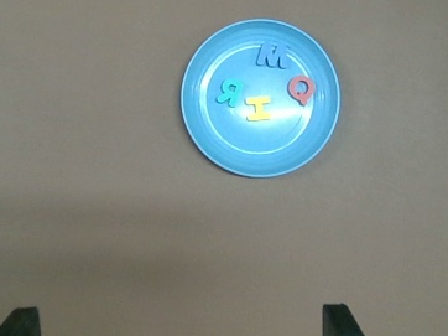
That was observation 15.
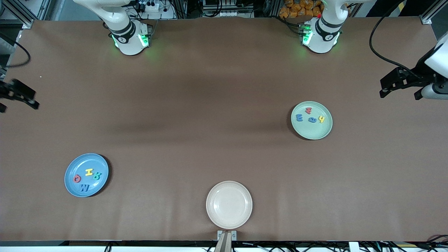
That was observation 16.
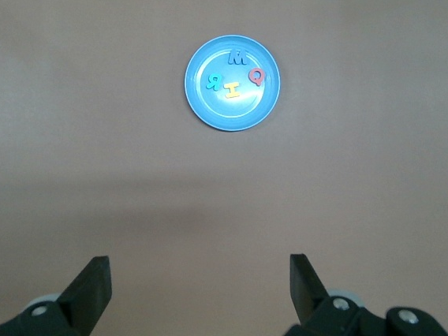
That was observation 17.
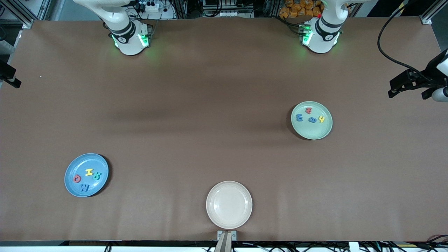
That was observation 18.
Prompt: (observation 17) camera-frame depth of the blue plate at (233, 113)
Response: It's roughly 65.0 centimetres from the lens.

